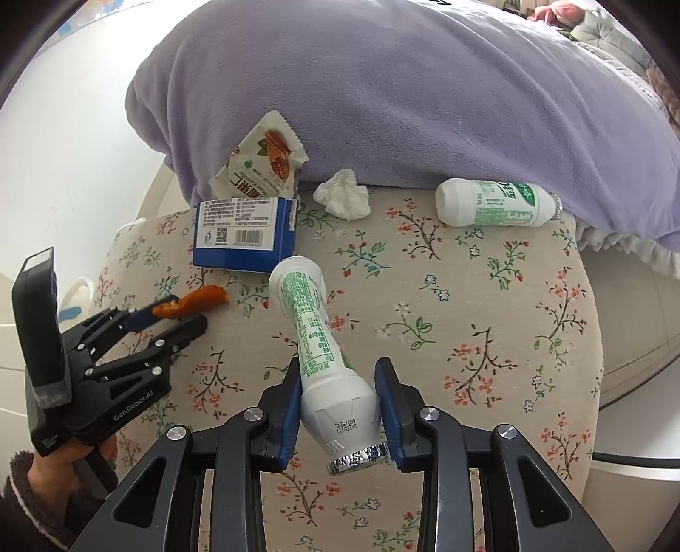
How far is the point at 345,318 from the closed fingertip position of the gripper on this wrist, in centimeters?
6.2

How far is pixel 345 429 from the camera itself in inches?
3.30

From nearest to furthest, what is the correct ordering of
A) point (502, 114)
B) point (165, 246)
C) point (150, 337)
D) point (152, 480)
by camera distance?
point (152, 480), point (502, 114), point (150, 337), point (165, 246)

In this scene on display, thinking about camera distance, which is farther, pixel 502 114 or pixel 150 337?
pixel 150 337

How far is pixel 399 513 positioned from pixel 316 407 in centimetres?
12.7

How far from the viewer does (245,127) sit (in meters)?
0.17

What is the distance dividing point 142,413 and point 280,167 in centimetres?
26.3

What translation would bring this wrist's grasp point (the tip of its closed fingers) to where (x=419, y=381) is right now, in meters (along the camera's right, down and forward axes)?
(0.051, 0.019, 0.034)

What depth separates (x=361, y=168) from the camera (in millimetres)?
194

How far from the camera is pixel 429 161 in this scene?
175 mm

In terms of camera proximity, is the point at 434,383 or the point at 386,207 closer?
the point at 434,383

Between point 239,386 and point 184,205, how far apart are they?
849 millimetres

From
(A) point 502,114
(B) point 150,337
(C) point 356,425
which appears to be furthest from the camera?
(B) point 150,337

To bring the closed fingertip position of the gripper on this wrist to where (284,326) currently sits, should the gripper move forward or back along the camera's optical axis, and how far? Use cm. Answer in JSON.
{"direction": "forward", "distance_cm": 6.3}

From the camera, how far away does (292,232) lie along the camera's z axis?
0.613 ft

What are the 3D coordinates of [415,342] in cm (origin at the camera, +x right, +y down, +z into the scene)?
(5.0, 3.0, 17.2)

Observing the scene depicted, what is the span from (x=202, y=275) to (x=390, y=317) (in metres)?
0.17

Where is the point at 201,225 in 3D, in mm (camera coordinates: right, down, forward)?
(-120, -63, 196)

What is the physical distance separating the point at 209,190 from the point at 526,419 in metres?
0.35

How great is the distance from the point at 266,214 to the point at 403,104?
133 millimetres

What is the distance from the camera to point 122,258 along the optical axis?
10.36 inches

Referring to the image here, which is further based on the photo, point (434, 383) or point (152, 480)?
point (434, 383)

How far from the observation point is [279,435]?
7.1 cm

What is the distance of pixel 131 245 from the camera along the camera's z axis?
0.27 m

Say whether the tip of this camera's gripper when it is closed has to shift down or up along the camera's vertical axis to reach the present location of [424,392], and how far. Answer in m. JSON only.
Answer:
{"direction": "down", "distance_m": 0.026}

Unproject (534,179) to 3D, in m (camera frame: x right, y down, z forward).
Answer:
(0.178, -0.111, 0.175)

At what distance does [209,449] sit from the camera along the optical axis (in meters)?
0.06
